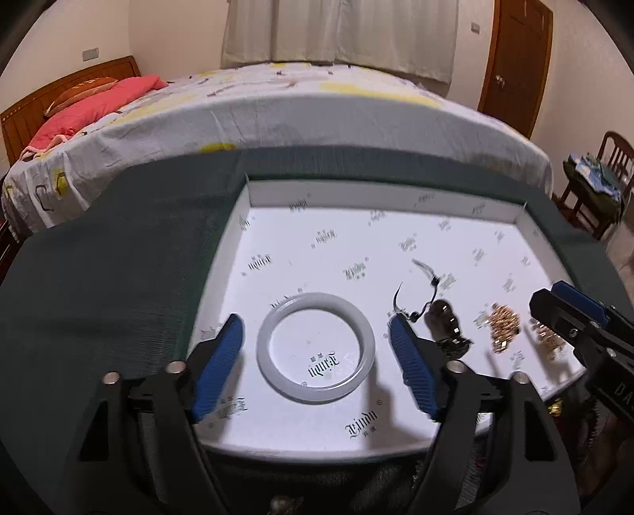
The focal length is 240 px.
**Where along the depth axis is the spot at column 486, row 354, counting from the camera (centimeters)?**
13.3cm

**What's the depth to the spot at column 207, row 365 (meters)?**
0.074m

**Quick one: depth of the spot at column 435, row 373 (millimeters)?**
69mm

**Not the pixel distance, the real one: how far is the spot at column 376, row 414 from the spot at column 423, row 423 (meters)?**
0.030m

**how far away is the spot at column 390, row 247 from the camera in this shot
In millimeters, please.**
200mm

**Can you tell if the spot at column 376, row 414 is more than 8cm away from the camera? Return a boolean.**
true

